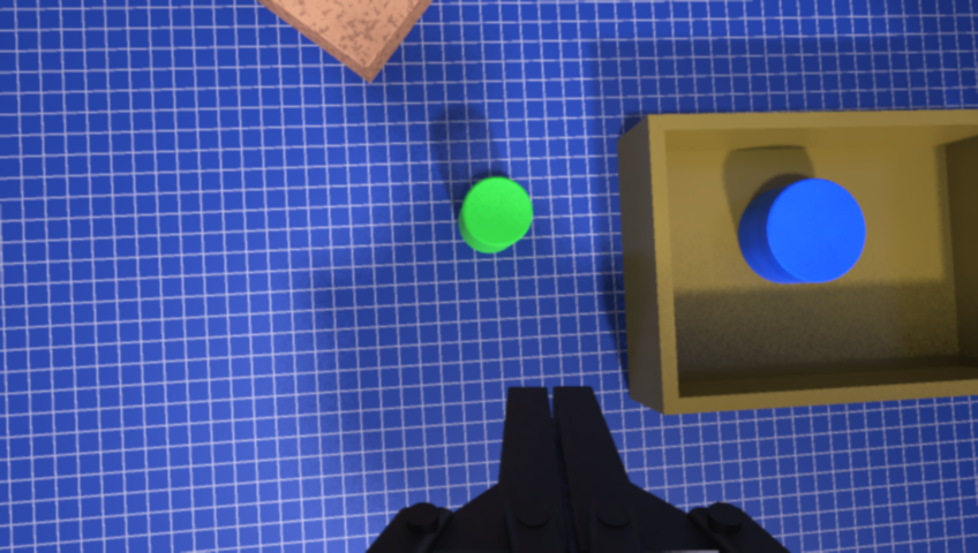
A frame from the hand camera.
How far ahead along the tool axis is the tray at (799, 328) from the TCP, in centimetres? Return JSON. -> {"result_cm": 18.7}
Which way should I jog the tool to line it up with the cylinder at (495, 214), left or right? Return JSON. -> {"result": "left"}
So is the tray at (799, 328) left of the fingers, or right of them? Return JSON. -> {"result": "right"}
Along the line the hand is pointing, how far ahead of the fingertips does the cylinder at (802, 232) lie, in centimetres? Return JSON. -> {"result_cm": 17.7}
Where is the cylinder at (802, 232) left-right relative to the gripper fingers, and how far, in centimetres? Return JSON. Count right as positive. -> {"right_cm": 13.2}
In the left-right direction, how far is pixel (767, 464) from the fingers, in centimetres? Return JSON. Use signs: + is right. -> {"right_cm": 12.8}
